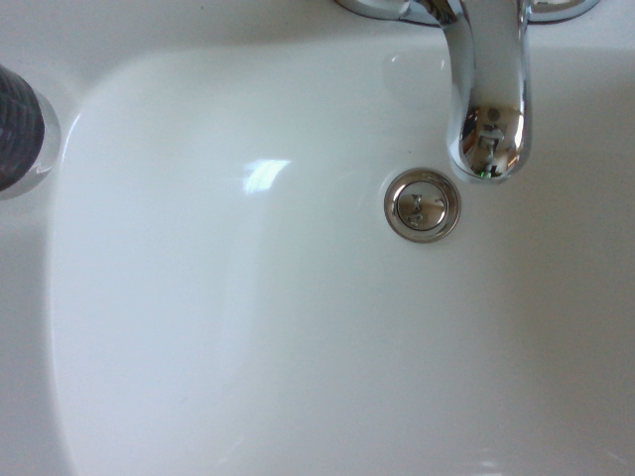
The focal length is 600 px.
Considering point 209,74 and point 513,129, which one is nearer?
point 513,129

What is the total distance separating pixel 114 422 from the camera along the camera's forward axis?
294 mm

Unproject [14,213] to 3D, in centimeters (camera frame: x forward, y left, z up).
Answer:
(30.3, 15.2, 0.9)

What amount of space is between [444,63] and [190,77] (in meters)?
0.13

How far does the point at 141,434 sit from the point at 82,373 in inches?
1.65

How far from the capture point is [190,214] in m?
0.31

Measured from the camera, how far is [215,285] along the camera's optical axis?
0.995ft

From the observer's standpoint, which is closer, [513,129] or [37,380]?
[513,129]

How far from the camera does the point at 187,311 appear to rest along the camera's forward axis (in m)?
0.30

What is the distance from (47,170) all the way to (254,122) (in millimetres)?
105

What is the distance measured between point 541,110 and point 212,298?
188mm

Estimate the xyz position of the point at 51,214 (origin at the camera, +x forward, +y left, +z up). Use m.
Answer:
(0.303, 0.133, 0.009)

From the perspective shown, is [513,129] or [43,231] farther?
[43,231]

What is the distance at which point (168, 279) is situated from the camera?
0.988 feet

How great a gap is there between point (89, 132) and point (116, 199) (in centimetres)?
3.7

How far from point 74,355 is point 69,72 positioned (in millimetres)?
141

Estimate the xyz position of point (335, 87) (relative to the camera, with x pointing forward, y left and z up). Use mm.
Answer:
(306, -9, 74)

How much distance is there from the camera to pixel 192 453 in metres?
0.29

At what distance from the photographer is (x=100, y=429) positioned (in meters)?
0.29

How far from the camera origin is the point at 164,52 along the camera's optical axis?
0.30 metres

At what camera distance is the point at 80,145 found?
0.30 meters
